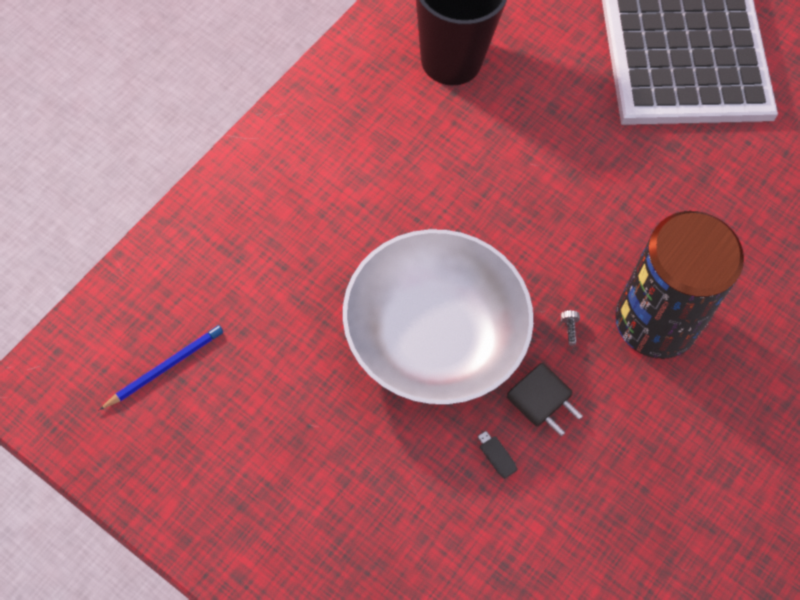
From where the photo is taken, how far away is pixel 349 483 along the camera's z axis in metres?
0.903

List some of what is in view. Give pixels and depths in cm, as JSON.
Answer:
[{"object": "bolt", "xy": [571, 322], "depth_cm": 95.4}, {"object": "can", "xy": [678, 283], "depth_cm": 84.7}]

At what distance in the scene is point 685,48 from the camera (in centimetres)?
106.0

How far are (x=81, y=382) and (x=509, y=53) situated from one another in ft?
1.476

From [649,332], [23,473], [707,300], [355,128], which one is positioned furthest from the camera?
[23,473]

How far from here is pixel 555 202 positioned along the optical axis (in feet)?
3.307

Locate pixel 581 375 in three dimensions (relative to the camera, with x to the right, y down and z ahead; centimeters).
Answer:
(13.8, 5.7, 94.6)

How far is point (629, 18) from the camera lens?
1.067 m

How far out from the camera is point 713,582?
88.5cm

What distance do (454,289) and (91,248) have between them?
1.077 m

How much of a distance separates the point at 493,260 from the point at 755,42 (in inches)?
12.75

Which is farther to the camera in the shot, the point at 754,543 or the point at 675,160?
the point at 675,160

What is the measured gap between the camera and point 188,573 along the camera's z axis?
0.870m

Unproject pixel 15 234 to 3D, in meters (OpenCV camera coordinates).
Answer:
(-0.589, -0.100, 1.913)

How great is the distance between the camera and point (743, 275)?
98.8 cm

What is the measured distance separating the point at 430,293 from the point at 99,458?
276mm

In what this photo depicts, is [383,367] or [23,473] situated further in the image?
[23,473]

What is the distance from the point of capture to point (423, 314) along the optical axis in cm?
95.7
